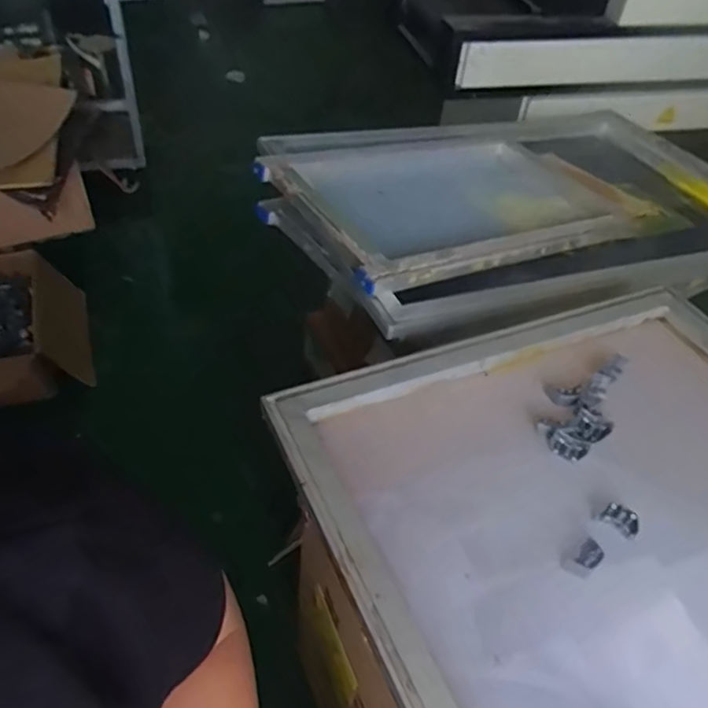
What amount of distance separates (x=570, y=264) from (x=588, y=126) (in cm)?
64.2

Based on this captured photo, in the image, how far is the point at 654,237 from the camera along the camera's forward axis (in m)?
1.134

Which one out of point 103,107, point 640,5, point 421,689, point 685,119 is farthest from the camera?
point 103,107

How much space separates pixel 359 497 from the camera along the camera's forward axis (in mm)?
783

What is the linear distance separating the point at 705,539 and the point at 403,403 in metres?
0.371

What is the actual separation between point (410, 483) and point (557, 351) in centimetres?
24.9

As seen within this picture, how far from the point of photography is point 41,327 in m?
1.569

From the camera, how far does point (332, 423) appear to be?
2.507 ft

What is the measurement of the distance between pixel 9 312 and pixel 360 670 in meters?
1.316

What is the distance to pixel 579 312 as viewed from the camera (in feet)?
2.670

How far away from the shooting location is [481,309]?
88.1 centimetres

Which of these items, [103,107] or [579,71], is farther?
[103,107]

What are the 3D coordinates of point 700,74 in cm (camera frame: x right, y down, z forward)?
(87.7, -70.7, 162.2)

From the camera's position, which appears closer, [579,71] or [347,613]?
[347,613]

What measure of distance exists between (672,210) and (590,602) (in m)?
0.909

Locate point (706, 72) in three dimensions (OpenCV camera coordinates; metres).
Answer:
(0.892, -0.712, 1.625)

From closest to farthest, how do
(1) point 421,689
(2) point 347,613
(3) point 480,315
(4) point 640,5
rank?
(1) point 421,689
(2) point 347,613
(3) point 480,315
(4) point 640,5

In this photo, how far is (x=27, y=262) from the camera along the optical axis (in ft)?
5.188

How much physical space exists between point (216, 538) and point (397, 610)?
2.897ft

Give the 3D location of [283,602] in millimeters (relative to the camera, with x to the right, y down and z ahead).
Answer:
(-143, 504, 1204)

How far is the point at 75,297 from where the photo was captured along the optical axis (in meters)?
1.603

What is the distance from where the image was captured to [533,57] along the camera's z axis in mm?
1519

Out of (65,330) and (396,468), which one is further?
(65,330)
